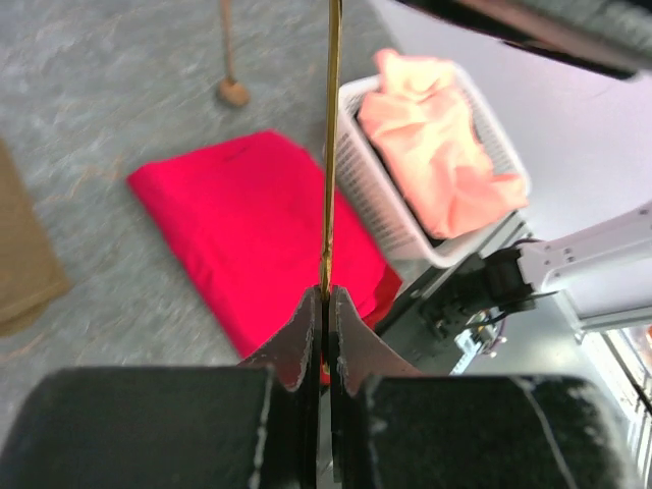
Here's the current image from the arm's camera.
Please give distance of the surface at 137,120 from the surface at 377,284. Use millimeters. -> approx 344 mm
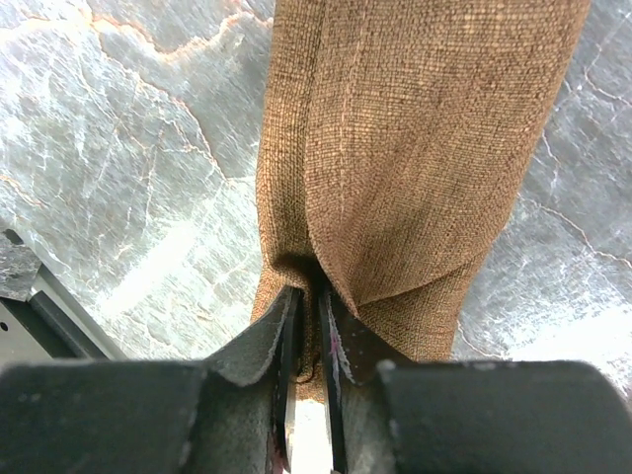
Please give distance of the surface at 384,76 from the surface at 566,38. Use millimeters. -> approx 50 mm
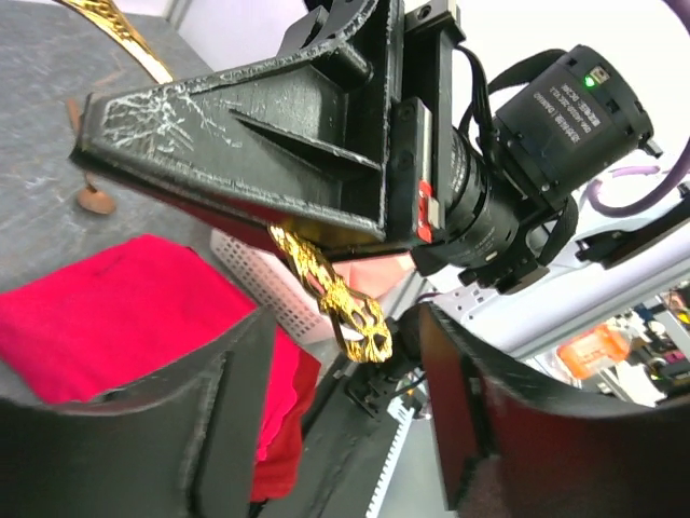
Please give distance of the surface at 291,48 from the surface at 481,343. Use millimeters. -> approx 136 mm
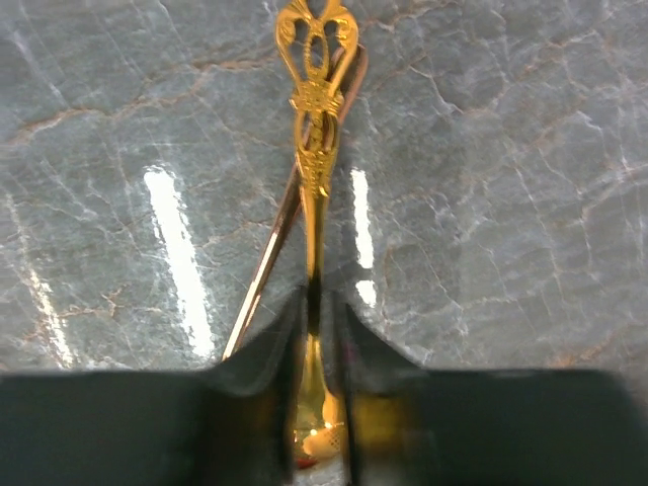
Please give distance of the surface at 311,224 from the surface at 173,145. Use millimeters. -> approx 54 mm
